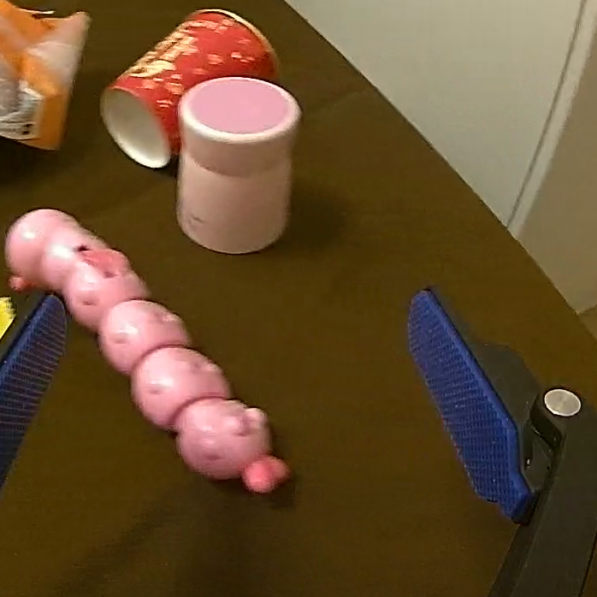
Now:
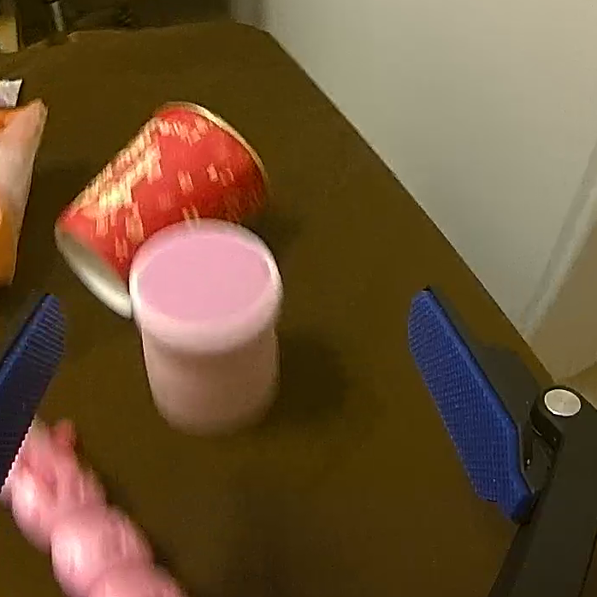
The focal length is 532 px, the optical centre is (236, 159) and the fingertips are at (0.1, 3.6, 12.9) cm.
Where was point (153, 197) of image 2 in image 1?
[190, 67]
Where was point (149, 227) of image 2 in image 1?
[187, 84]
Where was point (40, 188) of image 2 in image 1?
[80, 81]
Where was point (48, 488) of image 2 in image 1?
[101, 273]
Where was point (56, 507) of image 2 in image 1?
[109, 293]
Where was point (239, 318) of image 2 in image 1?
[264, 136]
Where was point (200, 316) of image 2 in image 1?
[236, 125]
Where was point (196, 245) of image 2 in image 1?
[231, 82]
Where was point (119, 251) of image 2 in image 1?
[161, 104]
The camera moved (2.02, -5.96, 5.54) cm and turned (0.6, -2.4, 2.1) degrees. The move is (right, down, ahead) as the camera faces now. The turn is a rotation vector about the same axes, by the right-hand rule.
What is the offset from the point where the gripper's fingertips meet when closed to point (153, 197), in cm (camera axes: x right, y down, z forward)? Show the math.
Match in image 1: (190, 67)
Lens distortion: small
Without the rotation = (190, 67) rotated by (-0.6, 2.4, -2.1) degrees = (209, 74)
Shift in y = 74 - 197 = -123 px
Pixels from centre = 74 - 159 = -85 px
Depth = (focal length · move down - pixels from centre · move ahead) / shift = (532 · (-5.96) - (-85) · 5.54) / (-123) = (-3170.72 - (-470.9)) / (-123) = -2699.82 / (-123) = 21.9 cm
Right of the camera = (x - centre x) · depth / focal length = (153 - 236) · 21.9 / 532 = -3.4 cm
Down from the camera = (y - centre y) · depth / focal length = (197 - 159) · 21.9 / 532 = 1.6 cm
Offset = (right, down, depth) - fingertips = (-3.4, 1.6, 21.9) - (0.1, 3.6, 12.9) = (-3.5, -2.0, 9.0) cm
Would the fingertips close on that exact spot? no
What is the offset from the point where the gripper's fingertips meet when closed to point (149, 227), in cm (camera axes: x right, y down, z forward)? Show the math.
Match in image 1: (187, 84)
Lens distortion: small
Without the rotation = (187, 84) rotated by (-0.6, 2.4, -2.1) degrees = (207, 91)
Shift in y = 91 - 227 = -136 px
Pixels from centre = 91 - 159 = -68 px
Depth = (focal length · move down - pixels from centre · move ahead) / shift = (532 · (-5.96) - (-68) · 5.54) / (-136) = (-3170.72 - (-376.72)) / (-136) = -2794 / (-136) = 20.5 cm
Right of the camera = (x - centre x) · depth / focal length = (149 - 236) · 20.5 / 532 = -3.4 cm
Down from the camera = (y - centre y) · depth / focal length = (227 - 159) · 20.5 / 532 = 2.6 cm
Offset = (right, down, depth) - fingertips = (-3.4, 2.6, 20.5) - (0.1, 3.6, 12.9) = (-3.5, -1.0, 7.6) cm
Would the fingertips close on that exact spot? no
